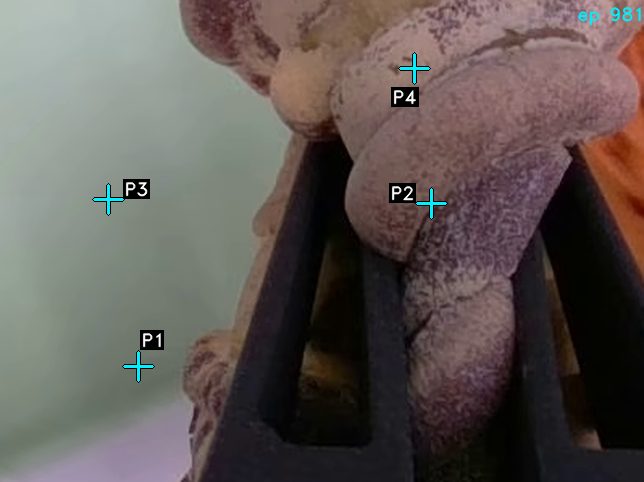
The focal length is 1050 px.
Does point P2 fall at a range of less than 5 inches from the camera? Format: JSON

{"value": true}

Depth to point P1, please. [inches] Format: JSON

{"value_in": 10.2}

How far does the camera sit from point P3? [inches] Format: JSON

{"value_in": 10.3}

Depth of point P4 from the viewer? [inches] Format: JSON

{"value_in": 3.5}

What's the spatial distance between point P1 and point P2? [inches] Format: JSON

{"value_in": 7.2}

